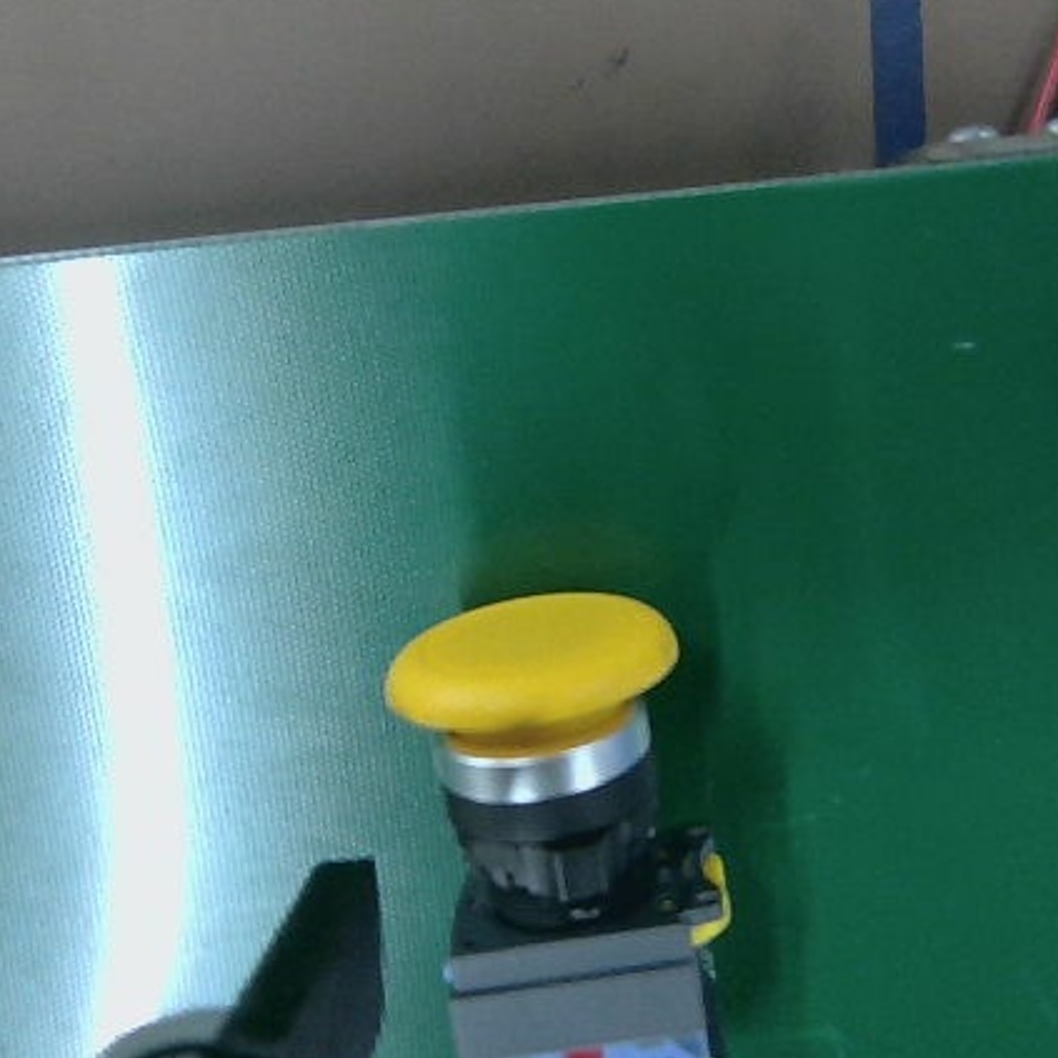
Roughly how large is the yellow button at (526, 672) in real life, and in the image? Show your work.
Real span: about 3.9 cm
Edge pixels: (385, 680), (670, 665)
Span in the image = sqrt((670 - 385)^2 + (680 - 665)^2) = 285 px
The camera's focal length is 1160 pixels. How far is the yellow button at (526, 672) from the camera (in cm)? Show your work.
Distance from the camera = focal length * real span / span in the image = 1160 * 3.9 / 285 = 15.9 cm
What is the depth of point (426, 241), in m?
0.168
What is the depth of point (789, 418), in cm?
17.4
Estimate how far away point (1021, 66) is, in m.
0.233
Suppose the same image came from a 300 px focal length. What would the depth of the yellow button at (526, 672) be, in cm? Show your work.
Distance from the camera = focal length * real span / span in the image = 300 * 3.9 / 285 = 4.1 cm
